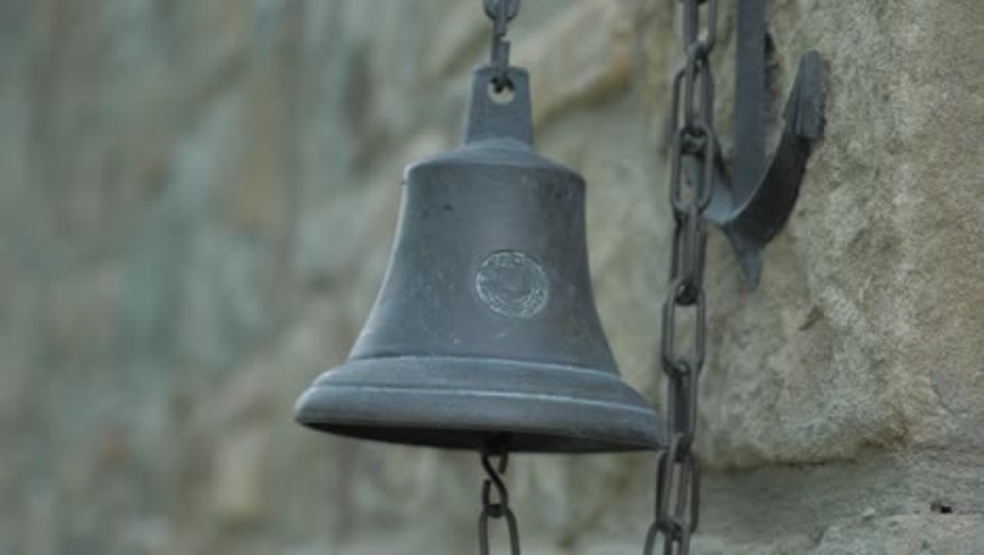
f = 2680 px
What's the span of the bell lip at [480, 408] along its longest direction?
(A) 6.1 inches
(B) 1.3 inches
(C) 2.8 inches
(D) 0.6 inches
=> (A) 6.1 inches
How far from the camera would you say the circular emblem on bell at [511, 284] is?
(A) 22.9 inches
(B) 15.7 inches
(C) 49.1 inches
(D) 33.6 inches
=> (C) 49.1 inches
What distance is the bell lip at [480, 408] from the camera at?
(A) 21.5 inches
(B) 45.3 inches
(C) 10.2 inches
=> (B) 45.3 inches
